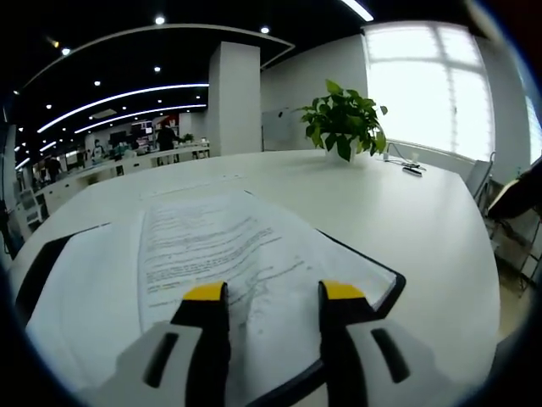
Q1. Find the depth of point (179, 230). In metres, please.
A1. 0.192

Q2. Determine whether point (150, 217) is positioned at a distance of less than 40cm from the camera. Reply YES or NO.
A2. YES

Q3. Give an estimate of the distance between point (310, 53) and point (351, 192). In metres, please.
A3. 3.331

